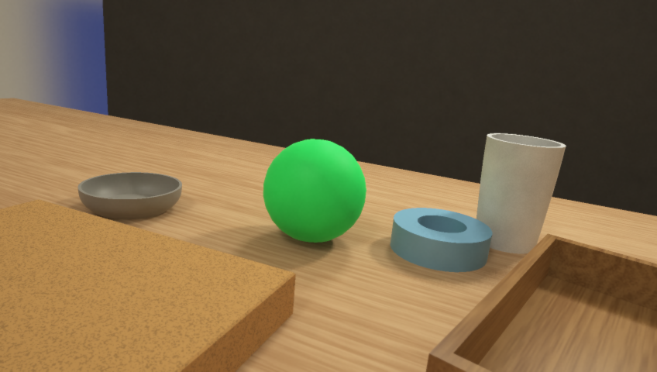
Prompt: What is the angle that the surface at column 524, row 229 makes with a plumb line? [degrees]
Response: about 4 degrees

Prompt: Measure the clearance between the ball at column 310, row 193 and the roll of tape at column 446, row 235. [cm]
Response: about 2 cm

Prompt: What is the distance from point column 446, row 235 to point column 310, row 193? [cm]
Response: about 9 cm

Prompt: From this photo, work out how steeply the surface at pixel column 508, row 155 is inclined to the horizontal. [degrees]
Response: about 89 degrees

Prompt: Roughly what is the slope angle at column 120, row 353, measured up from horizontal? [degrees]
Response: about 0 degrees

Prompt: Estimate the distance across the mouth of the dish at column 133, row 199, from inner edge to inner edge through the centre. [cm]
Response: about 6 cm

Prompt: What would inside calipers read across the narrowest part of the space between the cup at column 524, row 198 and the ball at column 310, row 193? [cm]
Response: about 9 cm

